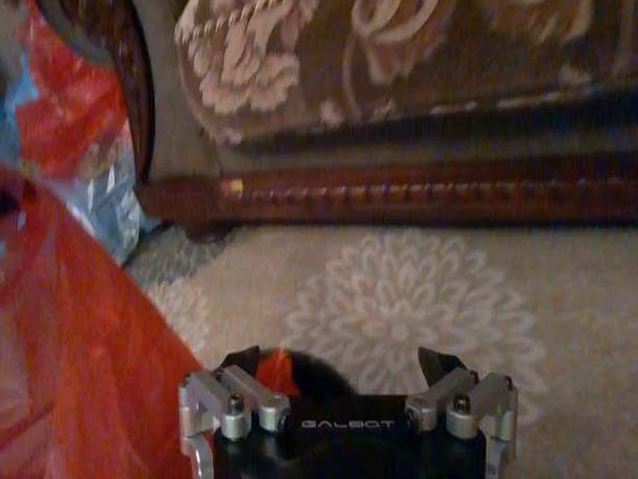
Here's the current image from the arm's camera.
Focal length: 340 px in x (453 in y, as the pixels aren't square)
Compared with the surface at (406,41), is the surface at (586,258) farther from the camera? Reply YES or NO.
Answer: YES.
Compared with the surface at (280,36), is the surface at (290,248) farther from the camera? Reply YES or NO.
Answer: YES.
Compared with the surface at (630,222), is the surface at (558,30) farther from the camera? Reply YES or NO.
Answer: NO.
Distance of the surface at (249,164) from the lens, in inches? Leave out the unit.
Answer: 28.8
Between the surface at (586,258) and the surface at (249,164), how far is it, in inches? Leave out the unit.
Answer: 26.3
